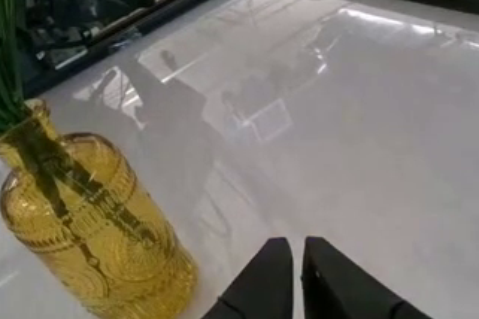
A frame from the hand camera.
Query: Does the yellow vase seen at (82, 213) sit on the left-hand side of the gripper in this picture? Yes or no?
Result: yes
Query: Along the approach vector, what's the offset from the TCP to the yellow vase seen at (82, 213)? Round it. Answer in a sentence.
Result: The approach-axis offset between the TCP and the yellow vase seen at (82, 213) is 10 centimeters.
